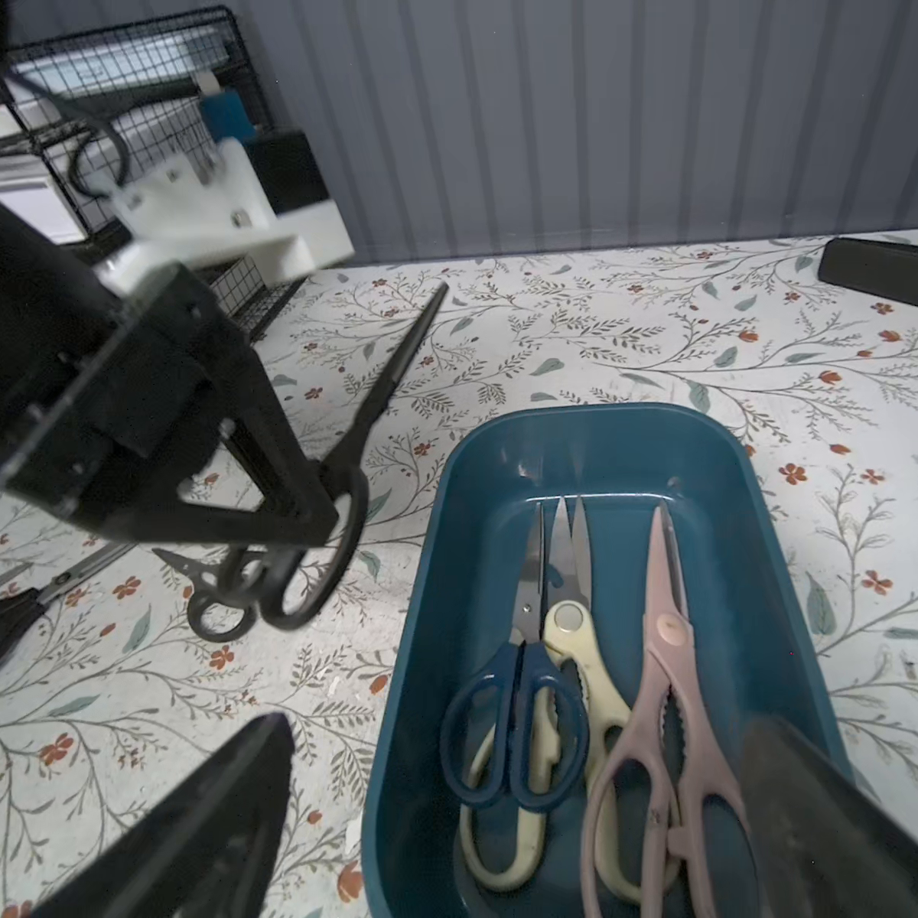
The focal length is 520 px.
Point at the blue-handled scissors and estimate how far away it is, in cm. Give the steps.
Position in the image: (520, 671)
Edge pixels: (510, 793), (530, 524)
Size in the image = √((530 − 510)² + (793 − 524)²) = 270 px
Physical size ≈ 14.4 cm
Distance from the camera = focal length × physical size / size in the image = 520 × 14.4 / 270 = 27.7 cm
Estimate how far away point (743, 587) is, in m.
0.26
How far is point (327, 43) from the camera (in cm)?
52.9
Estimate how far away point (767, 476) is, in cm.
34.4
